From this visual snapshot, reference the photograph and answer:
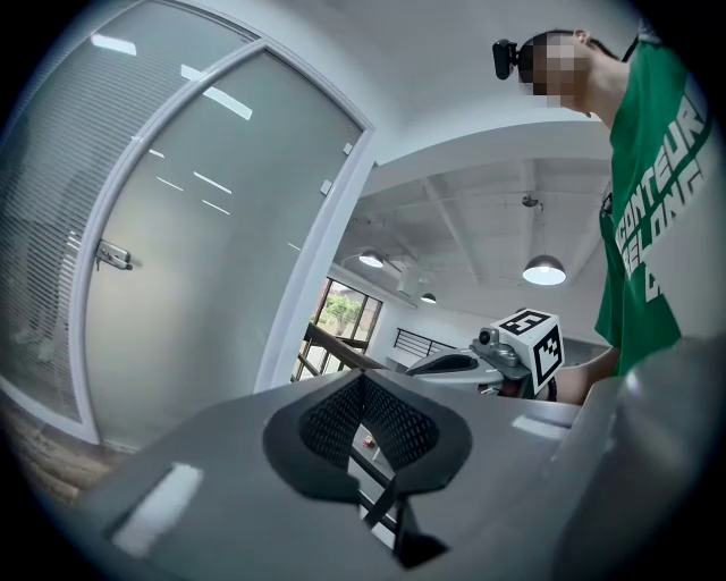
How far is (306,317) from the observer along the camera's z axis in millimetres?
844

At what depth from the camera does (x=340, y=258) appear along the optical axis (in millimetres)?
4472

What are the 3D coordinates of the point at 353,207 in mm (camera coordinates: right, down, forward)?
(-63, -466, 950)

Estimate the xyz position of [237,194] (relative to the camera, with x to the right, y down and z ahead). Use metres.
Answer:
(-0.554, -0.403, 0.598)

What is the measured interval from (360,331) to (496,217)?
530.0 centimetres

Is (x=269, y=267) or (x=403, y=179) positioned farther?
(x=403, y=179)

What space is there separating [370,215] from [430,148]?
307.8 cm

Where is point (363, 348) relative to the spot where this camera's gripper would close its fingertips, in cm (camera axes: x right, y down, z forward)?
(-2.7, 232.3, 614.7)

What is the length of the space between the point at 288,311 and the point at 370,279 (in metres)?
4.373

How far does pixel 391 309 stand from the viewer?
666.6 cm

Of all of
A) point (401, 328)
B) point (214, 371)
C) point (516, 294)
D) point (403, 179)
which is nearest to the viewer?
point (214, 371)

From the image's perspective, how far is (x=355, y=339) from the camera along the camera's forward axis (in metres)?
6.045

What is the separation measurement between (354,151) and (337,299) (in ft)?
15.386

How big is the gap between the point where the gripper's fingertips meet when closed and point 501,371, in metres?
0.147

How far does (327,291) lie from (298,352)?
4332 millimetres

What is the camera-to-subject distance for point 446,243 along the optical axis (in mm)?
3875

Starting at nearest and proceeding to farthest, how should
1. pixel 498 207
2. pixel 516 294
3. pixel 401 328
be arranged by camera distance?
pixel 498 207 → pixel 516 294 → pixel 401 328

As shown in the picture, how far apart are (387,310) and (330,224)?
19.451 feet

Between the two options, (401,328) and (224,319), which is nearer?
(224,319)

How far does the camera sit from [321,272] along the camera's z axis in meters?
0.871

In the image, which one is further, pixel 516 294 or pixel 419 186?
pixel 516 294

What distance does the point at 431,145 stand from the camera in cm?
76.8

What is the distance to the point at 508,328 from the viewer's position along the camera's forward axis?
173 mm

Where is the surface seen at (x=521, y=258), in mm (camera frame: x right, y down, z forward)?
(3808, -684, 3265)

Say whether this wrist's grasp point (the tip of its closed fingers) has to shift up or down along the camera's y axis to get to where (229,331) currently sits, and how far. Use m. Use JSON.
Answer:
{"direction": "down", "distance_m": 0.155}

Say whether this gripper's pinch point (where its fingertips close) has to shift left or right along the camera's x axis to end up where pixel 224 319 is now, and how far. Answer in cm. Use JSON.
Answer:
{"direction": "left", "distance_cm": 63.2}

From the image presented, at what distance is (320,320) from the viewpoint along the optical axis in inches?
198.79
